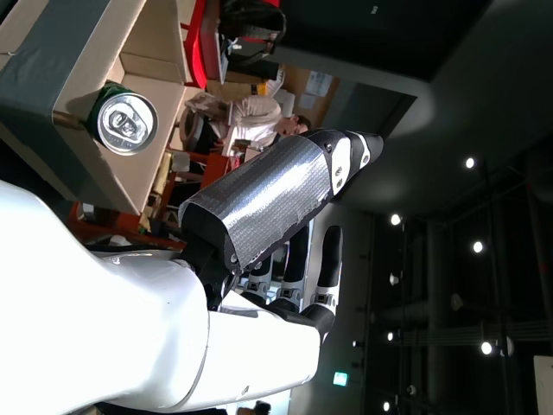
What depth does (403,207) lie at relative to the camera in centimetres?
574.6

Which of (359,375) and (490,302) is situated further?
(359,375)

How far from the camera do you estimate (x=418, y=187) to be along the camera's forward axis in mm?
5171

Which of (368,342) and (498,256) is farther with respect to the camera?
(368,342)

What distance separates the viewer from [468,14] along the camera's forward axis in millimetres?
2912

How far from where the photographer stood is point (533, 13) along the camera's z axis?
2.711m

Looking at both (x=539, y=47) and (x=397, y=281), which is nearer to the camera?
(x=539, y=47)

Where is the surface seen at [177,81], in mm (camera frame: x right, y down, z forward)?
(-150, -188, 501)

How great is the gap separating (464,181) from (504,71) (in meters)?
1.951

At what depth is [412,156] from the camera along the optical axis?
4625 mm

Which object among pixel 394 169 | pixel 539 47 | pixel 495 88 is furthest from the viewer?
pixel 394 169

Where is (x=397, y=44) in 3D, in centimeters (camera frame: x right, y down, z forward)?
(117.0, -162.0, 332.3)

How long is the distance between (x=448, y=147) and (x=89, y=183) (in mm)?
4669

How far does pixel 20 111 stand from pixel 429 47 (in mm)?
3745

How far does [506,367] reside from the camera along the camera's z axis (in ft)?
11.705

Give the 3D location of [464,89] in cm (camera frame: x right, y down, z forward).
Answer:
(193.7, -124.2, 350.2)

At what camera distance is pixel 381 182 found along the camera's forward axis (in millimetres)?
5310

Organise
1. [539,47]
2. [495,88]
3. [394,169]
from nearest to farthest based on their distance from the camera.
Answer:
1. [539,47]
2. [495,88]
3. [394,169]

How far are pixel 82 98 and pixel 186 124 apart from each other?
7.424 ft

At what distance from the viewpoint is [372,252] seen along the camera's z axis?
19.091ft

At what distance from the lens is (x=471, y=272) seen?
4.700m

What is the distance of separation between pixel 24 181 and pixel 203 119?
2148mm

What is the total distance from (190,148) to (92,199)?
203.1 centimetres
